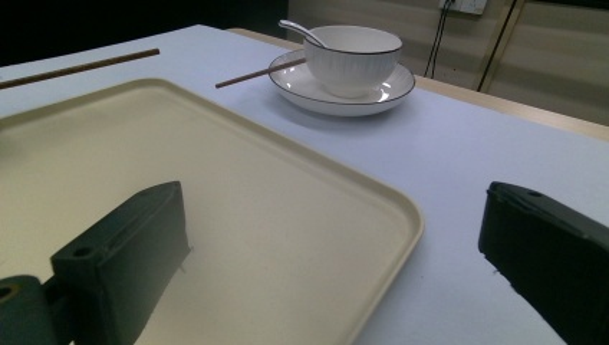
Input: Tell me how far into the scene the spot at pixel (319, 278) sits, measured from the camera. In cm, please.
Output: 19.2 centimeters
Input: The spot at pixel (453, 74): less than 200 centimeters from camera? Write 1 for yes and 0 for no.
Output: 1
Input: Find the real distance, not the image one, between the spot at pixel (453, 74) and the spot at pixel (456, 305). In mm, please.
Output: 1441 millimeters
